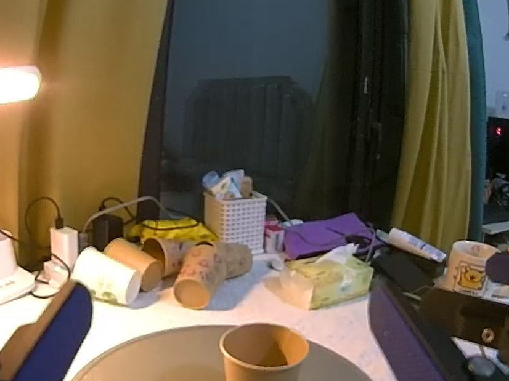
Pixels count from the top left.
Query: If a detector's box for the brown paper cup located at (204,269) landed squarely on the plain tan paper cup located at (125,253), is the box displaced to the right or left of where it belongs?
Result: Left
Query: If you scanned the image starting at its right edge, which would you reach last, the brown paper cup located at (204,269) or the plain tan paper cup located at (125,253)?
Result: The plain tan paper cup
